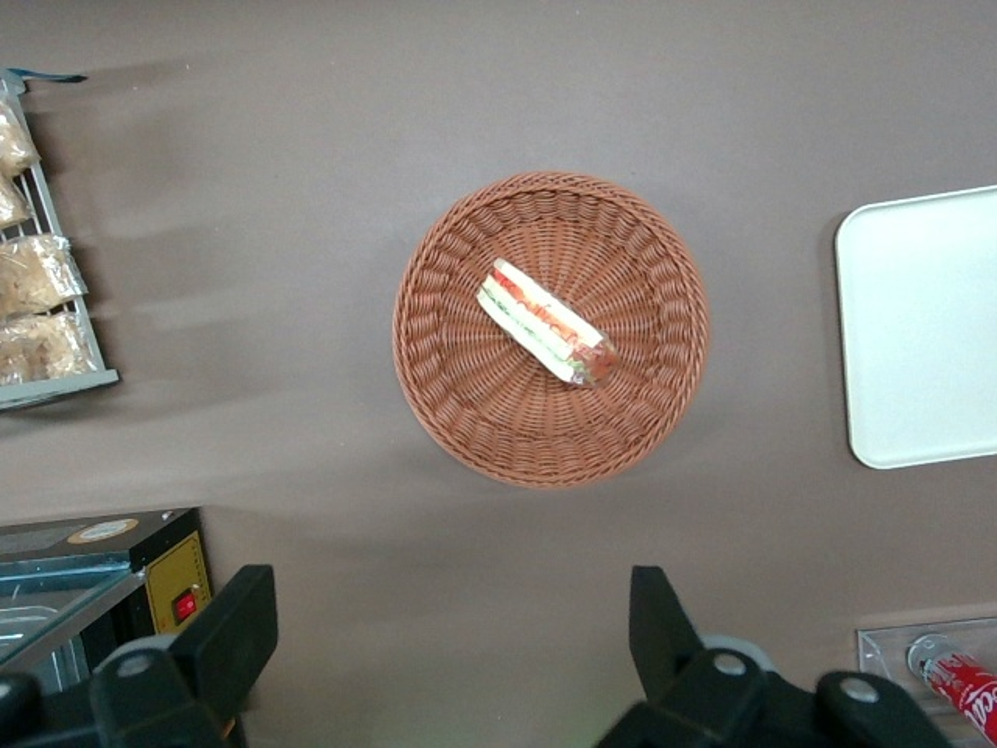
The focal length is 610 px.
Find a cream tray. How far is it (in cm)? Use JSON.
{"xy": [927, 328], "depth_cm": 59.8}
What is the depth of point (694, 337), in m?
0.55
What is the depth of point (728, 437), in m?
0.62
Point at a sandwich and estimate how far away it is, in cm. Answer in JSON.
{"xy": [544, 326], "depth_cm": 51.9}
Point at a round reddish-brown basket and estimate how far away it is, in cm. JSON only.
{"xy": [454, 405], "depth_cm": 60.8}
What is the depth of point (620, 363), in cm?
60.4
